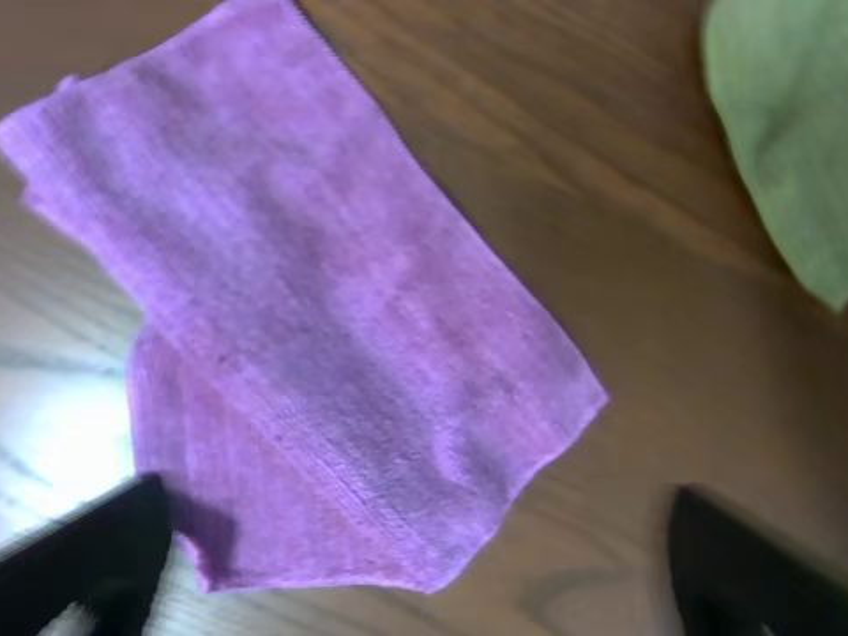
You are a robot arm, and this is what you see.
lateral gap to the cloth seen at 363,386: left by 2.8 cm
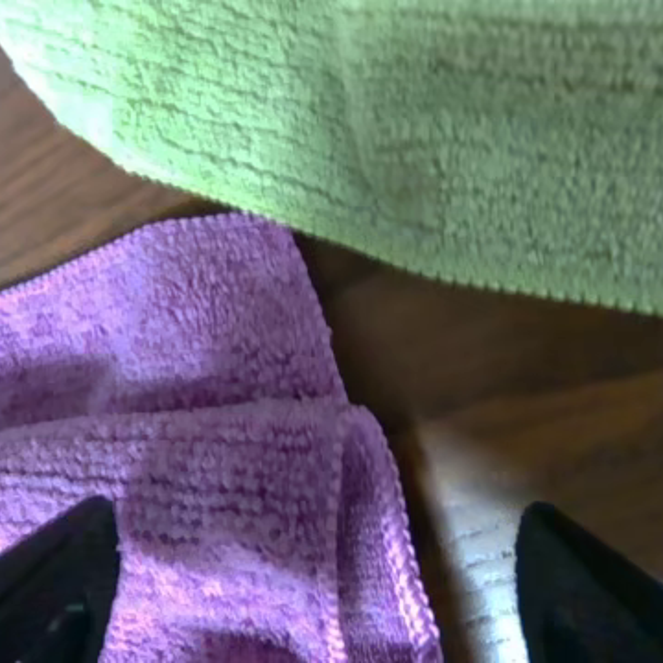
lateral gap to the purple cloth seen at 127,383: left by 4.0 cm
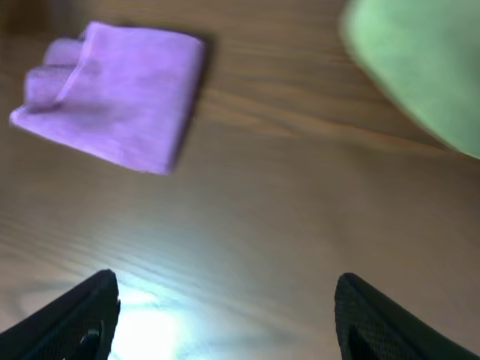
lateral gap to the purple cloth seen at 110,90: left by 11.1 cm
